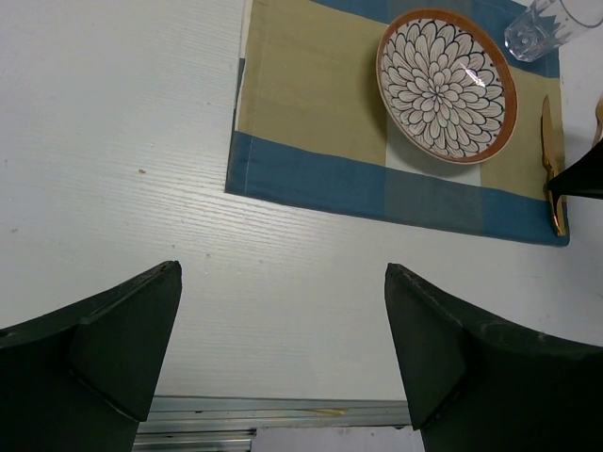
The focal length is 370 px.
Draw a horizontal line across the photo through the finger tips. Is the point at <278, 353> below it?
yes

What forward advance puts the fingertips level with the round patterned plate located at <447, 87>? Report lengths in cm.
36.9

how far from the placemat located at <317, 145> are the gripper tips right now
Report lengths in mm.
293

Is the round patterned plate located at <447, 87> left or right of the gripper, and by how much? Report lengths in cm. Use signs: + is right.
20.3

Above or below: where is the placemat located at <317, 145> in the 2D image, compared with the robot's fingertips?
above

